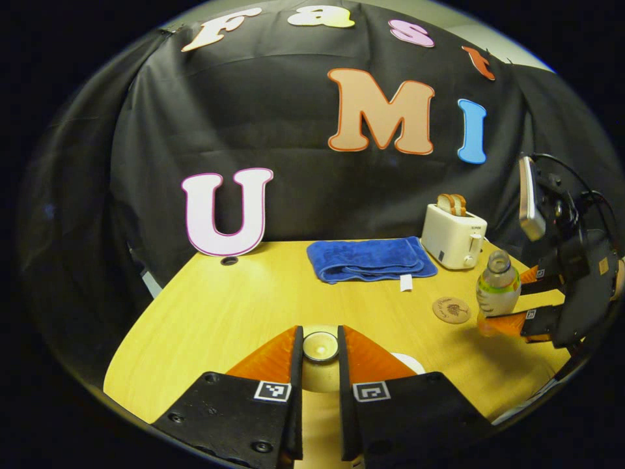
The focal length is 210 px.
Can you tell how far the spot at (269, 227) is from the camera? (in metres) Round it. Close to 0.65 m.
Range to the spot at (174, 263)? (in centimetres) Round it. Roughly 67 cm from the viewpoint.
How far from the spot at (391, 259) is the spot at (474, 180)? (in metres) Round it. Just about 0.46 m.
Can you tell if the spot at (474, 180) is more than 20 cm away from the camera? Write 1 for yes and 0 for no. 1
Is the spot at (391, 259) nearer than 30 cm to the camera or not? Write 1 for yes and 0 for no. 0
